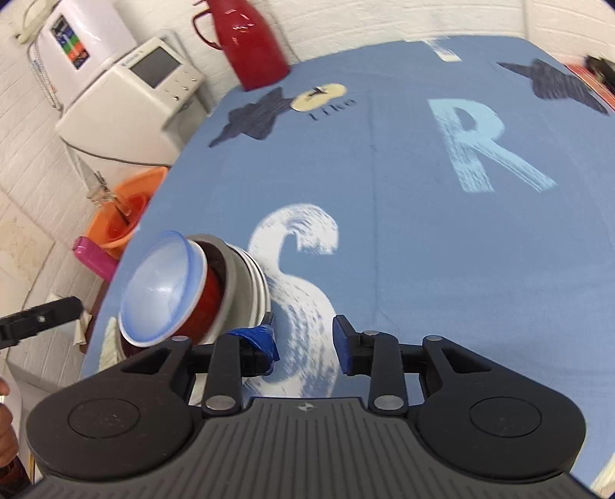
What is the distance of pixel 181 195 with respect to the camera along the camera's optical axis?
45.3 centimetres

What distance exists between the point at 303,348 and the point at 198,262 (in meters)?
0.111

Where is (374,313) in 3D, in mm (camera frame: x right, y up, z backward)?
(55, -52, -227)

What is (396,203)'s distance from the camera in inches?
11.04

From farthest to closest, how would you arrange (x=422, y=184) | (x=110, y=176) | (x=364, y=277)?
(x=110, y=176) > (x=422, y=184) > (x=364, y=277)

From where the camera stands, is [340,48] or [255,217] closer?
[255,217]

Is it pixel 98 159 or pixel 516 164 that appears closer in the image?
pixel 516 164

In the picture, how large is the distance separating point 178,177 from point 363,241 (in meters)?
0.399

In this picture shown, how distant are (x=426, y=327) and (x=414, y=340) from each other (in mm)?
14

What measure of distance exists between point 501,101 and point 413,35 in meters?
0.408

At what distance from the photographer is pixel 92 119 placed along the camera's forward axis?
1.923ft

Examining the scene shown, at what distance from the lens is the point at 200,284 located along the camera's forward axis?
0.672ft

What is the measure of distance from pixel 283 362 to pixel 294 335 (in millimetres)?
26

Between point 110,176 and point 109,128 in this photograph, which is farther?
point 110,176

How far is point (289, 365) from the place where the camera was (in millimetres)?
227

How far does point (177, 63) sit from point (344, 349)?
0.864 m

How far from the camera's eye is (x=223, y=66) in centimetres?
69.6

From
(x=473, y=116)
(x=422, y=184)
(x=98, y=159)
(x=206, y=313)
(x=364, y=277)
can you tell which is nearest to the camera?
(x=206, y=313)

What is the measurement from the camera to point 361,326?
224 millimetres

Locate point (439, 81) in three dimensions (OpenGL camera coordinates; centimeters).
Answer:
(22.6, 28.7, -39.2)

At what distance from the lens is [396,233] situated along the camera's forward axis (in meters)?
0.261

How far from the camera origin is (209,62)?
2.247 feet

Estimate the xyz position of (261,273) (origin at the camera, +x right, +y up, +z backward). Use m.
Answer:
(-0.040, -0.022, -0.251)
